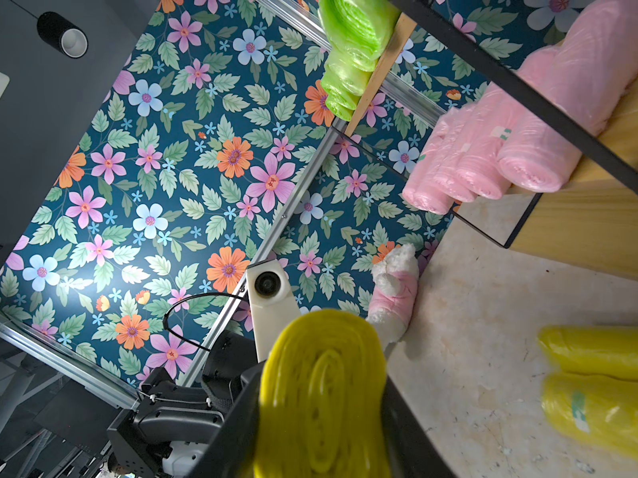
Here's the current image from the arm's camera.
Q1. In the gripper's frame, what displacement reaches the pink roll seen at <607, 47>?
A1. Right by 8.2 inches, up by 4.5 inches and forward by 6.5 inches

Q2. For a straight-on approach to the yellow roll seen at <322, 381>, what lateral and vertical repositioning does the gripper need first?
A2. Right by 0.1 inches and up by 0.8 inches

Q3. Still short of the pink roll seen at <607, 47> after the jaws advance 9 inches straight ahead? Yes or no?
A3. No

